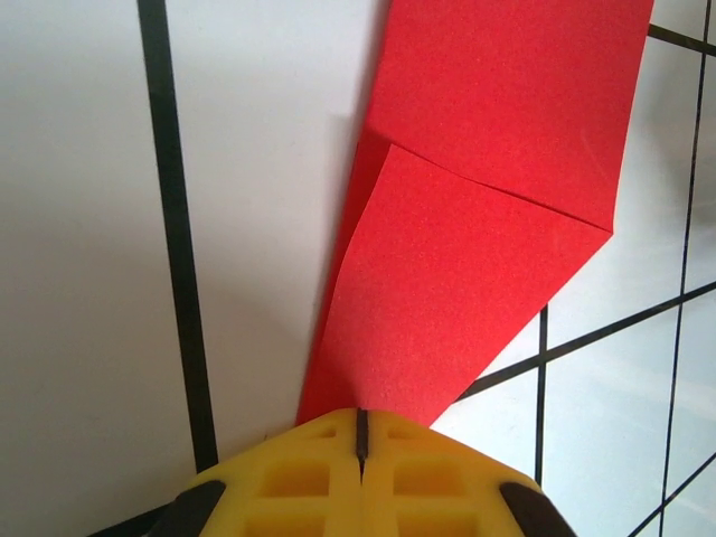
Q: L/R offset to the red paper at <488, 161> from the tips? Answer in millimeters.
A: right 31 millimeters
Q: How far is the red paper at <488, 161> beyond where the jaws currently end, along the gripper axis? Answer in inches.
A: about 1.6 inches
